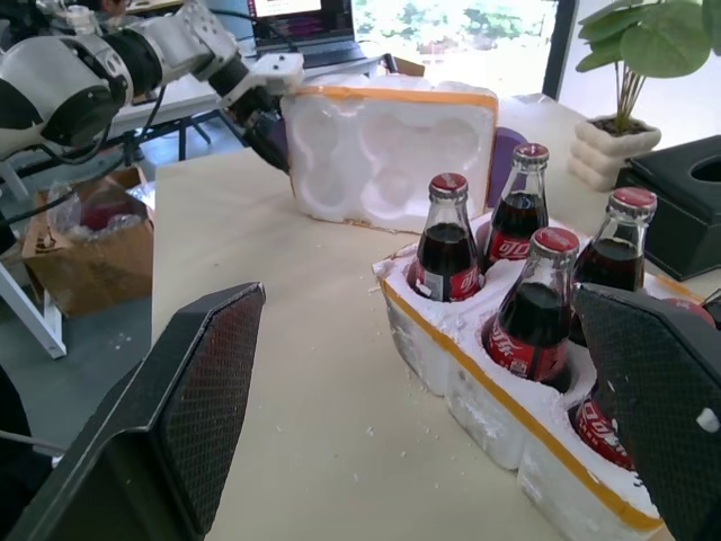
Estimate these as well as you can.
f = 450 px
### the camera and the crate at (383, 158) less than 90 centimeters apart?
Yep.

### I want to know how far the spot at (514, 303) is from the camera. In centimeters, please. Number only.
28.1

### What's the distance to the spot at (665, 493) from the camera position? In centimeters, please. Number only.
7.0

### Work out how far the spot at (536, 108) is from the camera's viewpoint. In centimeters, please. Number only.
90.6

